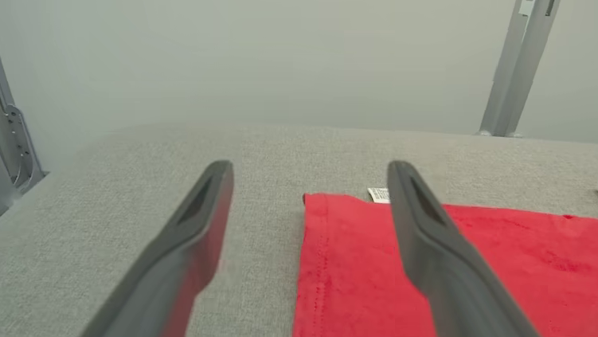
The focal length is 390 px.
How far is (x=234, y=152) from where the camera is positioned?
39.9 centimetres

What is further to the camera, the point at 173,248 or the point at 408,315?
the point at 408,315

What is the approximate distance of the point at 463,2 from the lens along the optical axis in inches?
25.56

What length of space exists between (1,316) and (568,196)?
0.444 m

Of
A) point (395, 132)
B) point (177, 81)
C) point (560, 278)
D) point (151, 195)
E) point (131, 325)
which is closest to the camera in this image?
point (131, 325)

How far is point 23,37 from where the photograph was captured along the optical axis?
2.291ft

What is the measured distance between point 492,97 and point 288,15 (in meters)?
0.413

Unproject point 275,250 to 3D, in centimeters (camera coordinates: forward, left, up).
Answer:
(28.1, 1.7, -5.8)

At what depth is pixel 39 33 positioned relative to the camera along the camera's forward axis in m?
0.693

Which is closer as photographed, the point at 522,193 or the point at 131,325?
the point at 131,325

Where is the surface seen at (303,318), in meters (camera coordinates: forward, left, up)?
(0.231, -0.003, -0.087)

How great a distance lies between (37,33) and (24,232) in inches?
22.09

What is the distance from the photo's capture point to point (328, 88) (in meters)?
0.737

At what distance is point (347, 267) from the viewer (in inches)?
9.95

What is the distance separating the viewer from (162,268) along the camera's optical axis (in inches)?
2.88

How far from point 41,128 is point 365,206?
2.571 ft

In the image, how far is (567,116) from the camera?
2.457ft

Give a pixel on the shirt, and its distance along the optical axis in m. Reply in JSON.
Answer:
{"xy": [539, 291], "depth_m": 0.254}
